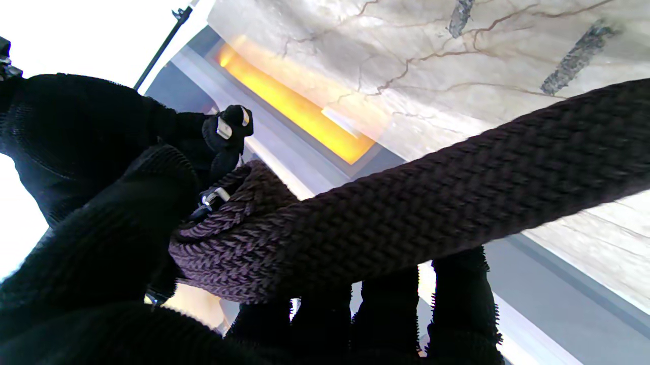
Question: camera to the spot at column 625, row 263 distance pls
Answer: Roughly 23.1 cm.

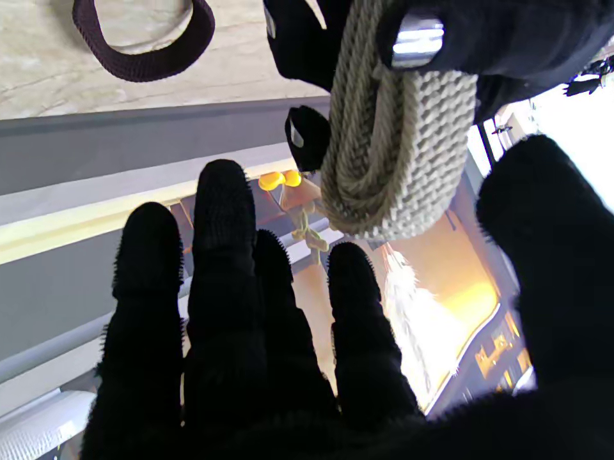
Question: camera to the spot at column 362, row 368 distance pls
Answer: Roughly 12.0 cm.

